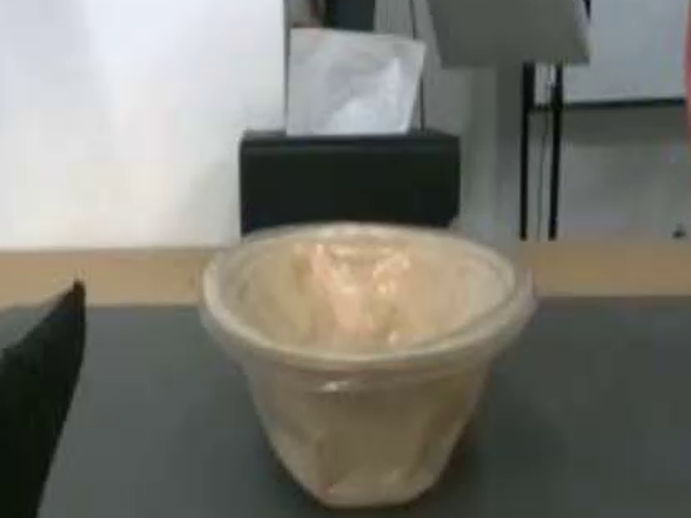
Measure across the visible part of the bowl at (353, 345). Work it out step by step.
Actual span ≈ 14.0 cm
Opposite edges: (209, 265), (472, 412)
Apparent span = √((472 - 209)² + (412 - 265)²) = 301 px
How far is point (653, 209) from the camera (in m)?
3.115
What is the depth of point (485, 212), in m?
3.214
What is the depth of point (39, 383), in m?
0.113
